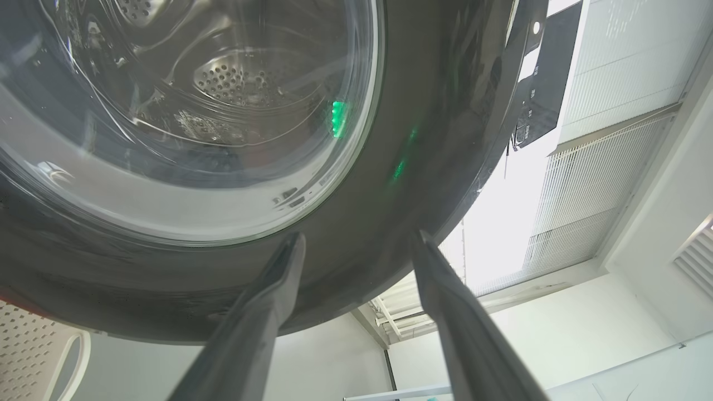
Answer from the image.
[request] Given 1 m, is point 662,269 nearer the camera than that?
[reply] no
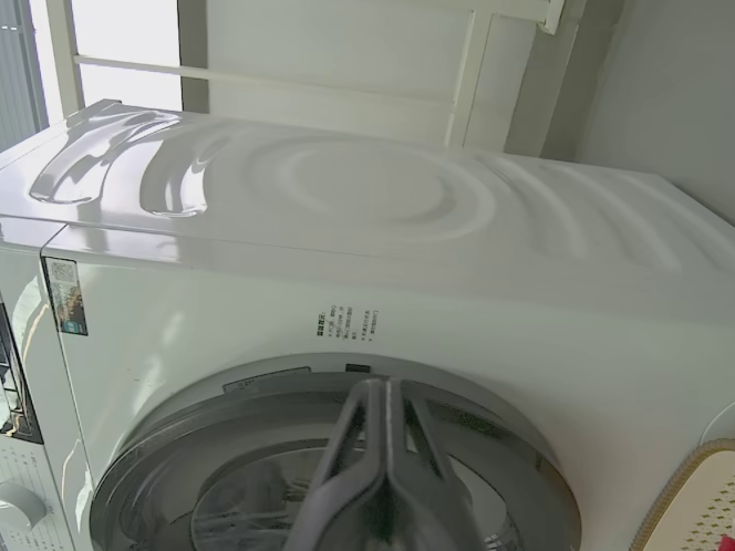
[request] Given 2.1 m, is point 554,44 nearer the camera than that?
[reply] yes
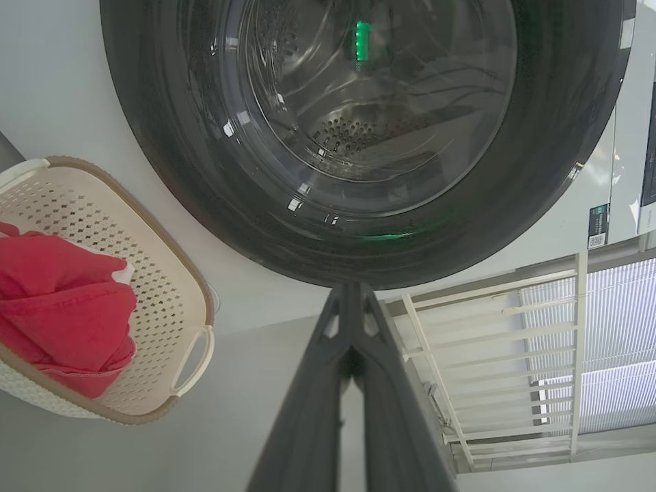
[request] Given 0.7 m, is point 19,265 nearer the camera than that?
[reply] yes
